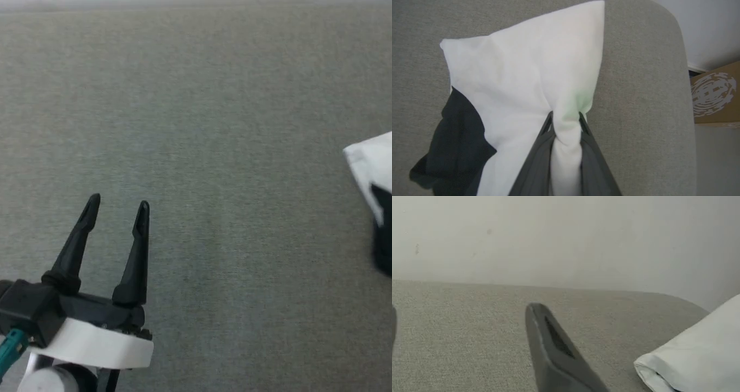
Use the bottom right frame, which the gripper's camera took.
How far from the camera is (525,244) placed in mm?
628

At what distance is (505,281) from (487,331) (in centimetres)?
30.8

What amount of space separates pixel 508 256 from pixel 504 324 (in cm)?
27.2

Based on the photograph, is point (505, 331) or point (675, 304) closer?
point (505, 331)

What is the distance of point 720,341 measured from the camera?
0.383 metres

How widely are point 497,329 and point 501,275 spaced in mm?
292

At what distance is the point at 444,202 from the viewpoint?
49.9cm

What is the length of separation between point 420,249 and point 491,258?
5.33 inches

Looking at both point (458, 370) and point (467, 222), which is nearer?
point (458, 370)

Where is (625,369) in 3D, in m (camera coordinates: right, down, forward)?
(0.059, 0.079, 0.384)

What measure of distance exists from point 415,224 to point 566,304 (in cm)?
27.2

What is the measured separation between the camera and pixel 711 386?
36.1 cm

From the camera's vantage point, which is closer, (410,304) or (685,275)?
(410,304)

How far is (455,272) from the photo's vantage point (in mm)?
585

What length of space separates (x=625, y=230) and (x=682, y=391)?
0.431m

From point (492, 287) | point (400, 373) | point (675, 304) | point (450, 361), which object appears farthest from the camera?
point (675, 304)

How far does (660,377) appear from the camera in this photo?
0.381m

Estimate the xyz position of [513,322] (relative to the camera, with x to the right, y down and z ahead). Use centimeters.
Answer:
(-6.1, 3.4, 38.7)

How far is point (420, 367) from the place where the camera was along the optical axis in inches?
10.63

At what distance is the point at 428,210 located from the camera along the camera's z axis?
49.3cm

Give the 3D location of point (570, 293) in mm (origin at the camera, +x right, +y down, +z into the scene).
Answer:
(5, 0, 514)

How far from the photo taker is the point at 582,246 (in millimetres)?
701

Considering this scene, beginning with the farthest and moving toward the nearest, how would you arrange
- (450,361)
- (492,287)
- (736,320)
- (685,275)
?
(685,275) > (492,287) > (736,320) > (450,361)
